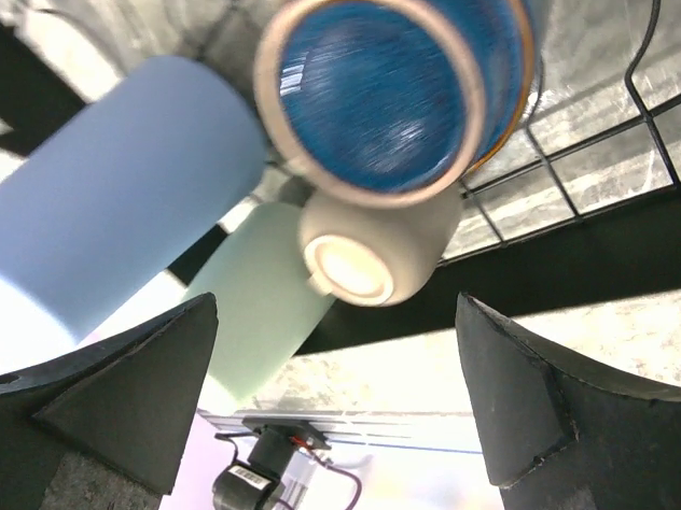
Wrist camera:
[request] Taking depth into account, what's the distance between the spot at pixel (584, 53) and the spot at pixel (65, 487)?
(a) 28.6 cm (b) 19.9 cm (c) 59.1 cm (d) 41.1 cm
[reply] (b) 19.9 cm
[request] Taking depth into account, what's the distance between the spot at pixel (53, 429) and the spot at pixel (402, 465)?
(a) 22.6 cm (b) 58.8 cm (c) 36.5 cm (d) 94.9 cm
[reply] (b) 58.8 cm
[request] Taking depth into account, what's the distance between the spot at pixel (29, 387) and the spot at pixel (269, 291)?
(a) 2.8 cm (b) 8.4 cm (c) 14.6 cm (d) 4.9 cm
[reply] (c) 14.6 cm
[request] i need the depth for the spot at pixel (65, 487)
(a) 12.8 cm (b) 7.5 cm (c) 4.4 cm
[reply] (b) 7.5 cm
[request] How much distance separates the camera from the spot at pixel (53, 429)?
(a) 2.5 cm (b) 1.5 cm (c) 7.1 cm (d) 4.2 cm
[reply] (c) 7.1 cm
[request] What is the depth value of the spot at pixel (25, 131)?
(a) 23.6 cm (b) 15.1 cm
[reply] (a) 23.6 cm
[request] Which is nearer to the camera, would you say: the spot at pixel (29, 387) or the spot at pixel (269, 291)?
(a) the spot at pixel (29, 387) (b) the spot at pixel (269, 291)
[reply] (a) the spot at pixel (29, 387)
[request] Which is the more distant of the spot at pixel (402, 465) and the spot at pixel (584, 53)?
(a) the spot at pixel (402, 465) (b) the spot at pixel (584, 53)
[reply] (a) the spot at pixel (402, 465)
